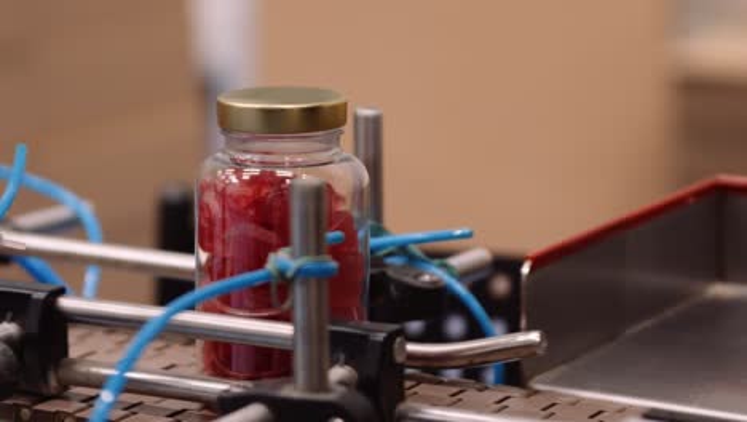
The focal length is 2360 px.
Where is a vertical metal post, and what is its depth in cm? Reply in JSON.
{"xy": [310, 286], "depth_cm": 93.1}
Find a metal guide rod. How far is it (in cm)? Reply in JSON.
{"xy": [283, 331], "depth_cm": 98.8}
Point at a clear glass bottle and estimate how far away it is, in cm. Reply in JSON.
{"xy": [264, 211], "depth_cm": 101.6}
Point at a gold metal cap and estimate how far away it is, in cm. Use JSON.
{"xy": [281, 111], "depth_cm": 100.0}
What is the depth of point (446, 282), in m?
1.132
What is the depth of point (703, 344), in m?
1.170
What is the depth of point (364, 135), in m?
1.132
